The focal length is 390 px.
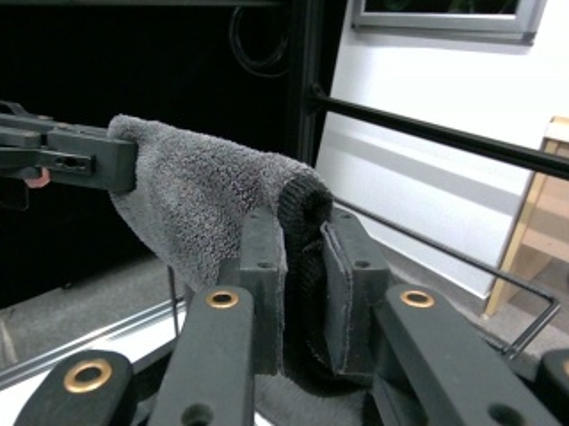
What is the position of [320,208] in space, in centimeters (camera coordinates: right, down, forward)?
(1.0, -0.1, 11.1)

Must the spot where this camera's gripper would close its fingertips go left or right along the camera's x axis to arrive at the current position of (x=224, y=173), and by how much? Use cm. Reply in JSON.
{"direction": "left", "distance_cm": 2.4}

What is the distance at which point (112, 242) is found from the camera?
139.5 cm

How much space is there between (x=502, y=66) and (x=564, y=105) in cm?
19.8

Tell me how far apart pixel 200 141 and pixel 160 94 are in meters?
1.178

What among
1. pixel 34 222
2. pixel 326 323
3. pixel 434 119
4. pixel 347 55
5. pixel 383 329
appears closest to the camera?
pixel 383 329

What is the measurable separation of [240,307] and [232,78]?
1413mm

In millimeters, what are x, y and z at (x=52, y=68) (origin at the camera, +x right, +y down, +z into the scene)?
(-616, -385, 985)

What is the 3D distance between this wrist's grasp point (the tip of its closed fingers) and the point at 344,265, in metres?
0.032

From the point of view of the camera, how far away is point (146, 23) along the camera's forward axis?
1.101 m

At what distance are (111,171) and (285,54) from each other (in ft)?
4.353

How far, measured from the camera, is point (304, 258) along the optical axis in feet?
0.333

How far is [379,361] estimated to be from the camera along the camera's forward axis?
76 millimetres

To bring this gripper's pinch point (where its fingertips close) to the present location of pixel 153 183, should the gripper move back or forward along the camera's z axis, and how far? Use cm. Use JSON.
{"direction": "forward", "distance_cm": 5.4}

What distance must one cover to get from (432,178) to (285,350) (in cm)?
142.0

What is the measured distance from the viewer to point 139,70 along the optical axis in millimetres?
1146

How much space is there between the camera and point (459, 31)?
1.173 m

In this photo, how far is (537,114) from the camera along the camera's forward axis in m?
1.097

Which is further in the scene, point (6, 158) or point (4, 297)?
point (4, 297)

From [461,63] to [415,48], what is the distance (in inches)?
6.62

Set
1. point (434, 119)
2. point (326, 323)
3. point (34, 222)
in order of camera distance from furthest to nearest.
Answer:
point (434, 119)
point (34, 222)
point (326, 323)

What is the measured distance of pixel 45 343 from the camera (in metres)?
1.206

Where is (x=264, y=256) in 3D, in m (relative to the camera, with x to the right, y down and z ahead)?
(-0.004, 0.009, 0.083)

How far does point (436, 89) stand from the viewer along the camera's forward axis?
4.223 ft

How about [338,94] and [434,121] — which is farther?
[338,94]

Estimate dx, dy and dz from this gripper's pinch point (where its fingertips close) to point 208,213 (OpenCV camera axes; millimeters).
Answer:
(-30, -8, 27)

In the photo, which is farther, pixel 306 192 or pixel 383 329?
pixel 306 192
